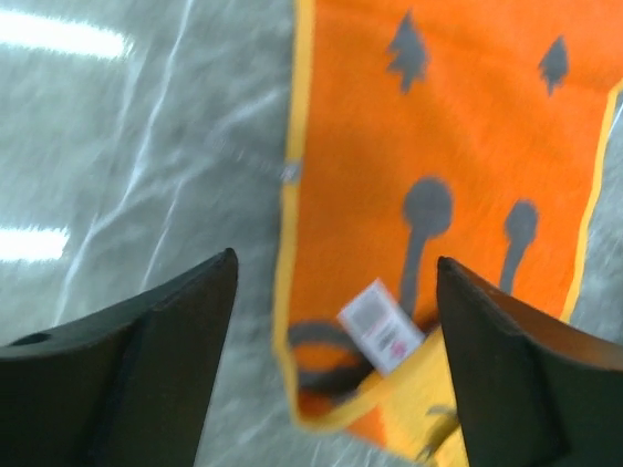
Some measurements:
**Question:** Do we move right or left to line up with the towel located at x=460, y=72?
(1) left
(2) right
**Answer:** (2)

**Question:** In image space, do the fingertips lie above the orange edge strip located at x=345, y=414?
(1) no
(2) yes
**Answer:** (2)

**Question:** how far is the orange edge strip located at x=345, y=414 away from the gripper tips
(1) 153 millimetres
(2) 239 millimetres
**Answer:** (1)

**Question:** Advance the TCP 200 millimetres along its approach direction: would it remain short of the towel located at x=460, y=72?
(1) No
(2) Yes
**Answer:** (1)

